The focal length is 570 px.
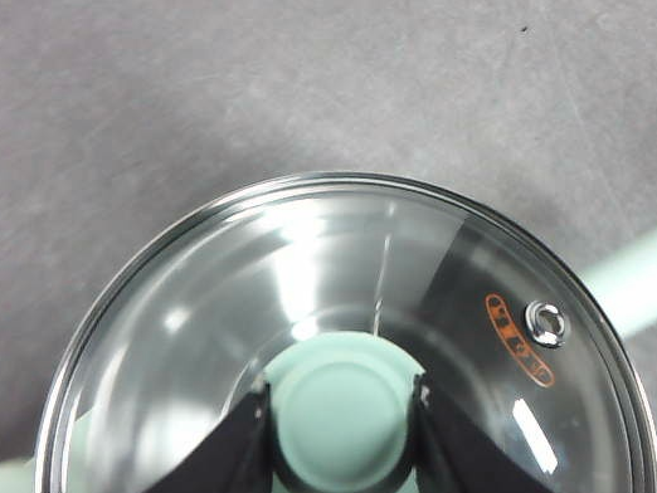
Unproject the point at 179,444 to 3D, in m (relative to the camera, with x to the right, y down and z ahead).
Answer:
(-0.045, 0.060, 0.173)

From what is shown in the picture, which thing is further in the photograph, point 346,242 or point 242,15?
point 242,15

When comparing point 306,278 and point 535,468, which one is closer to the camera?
point 535,468

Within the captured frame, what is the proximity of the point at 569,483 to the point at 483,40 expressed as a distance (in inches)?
12.85

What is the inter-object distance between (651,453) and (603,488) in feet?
0.050

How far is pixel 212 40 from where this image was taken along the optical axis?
40.6cm

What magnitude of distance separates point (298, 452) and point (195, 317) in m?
0.080

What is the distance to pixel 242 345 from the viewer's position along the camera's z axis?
186 mm

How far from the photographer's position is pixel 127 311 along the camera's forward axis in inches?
6.40

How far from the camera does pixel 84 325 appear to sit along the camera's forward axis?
159 mm

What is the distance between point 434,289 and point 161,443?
9.4cm

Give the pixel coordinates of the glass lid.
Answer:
(346, 272)

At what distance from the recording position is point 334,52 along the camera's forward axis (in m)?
0.400

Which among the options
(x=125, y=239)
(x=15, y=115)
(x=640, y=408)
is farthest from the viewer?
(x=15, y=115)

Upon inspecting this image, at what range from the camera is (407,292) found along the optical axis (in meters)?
0.178

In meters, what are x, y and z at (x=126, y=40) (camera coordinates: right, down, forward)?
(-0.140, -0.143, 0.408)

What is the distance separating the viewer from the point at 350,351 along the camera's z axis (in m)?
0.116

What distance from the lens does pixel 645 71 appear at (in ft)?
1.270
